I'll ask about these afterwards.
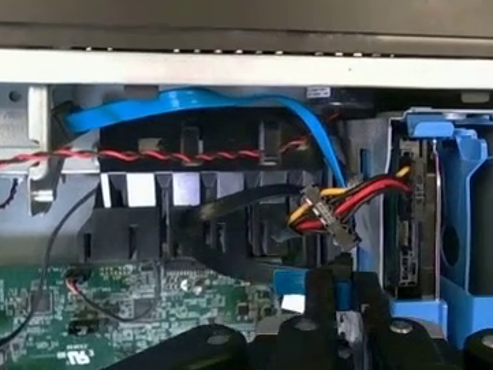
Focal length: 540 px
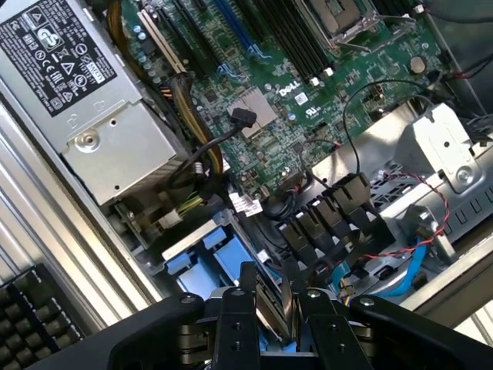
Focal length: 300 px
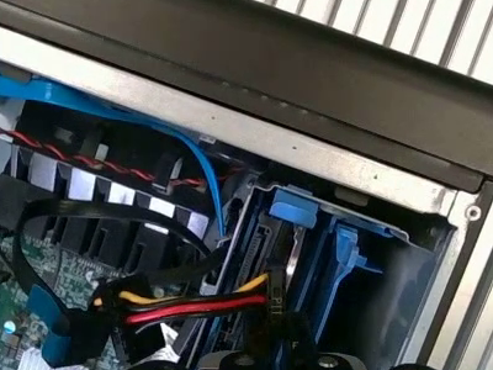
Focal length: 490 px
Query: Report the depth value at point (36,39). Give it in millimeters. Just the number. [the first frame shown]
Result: 178
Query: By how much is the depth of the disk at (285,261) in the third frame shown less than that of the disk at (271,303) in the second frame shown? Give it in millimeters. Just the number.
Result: 52
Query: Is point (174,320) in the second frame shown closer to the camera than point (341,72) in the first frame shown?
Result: Yep
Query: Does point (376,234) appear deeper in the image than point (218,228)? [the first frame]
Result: Nope
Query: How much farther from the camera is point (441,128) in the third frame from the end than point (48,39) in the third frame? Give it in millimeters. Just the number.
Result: 36
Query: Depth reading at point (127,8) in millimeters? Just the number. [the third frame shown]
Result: 160
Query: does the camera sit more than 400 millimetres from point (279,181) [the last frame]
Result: Nope
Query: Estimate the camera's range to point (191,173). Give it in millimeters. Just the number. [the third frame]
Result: 229
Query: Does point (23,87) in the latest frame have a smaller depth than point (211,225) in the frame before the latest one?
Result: Yep
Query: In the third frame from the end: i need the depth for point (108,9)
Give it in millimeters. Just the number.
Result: 178
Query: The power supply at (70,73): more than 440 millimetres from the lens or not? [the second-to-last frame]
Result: Nope
